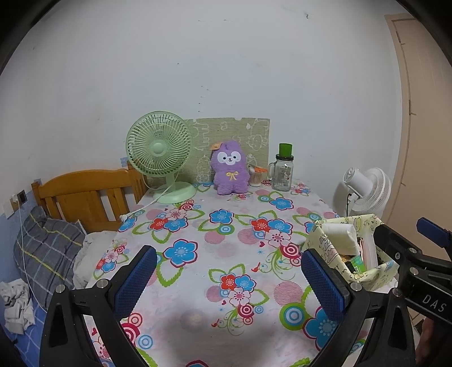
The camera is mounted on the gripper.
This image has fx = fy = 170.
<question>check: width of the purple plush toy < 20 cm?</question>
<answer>Yes</answer>
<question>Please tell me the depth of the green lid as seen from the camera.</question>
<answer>Its depth is about 62.7 cm.</answer>
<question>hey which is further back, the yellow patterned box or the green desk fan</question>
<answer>the green desk fan</answer>
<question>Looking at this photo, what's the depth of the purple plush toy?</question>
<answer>About 65.2 cm from the camera.</answer>
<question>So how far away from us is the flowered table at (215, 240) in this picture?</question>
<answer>Looks like 43.1 cm.</answer>
